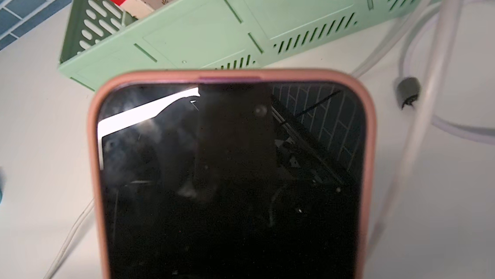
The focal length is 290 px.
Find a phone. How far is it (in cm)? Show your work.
Position in the image: (233, 158)
Edge pixels: (98, 230), (366, 230)
Size in the image = 366 - 98 = 268 px
Real size: about 7.1 cm
Depth = focal length * real size / size in the image = 290 * 7.1 / 268 = 7.7 cm
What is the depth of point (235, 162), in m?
0.075
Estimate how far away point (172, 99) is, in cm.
7.3
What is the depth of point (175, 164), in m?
0.075
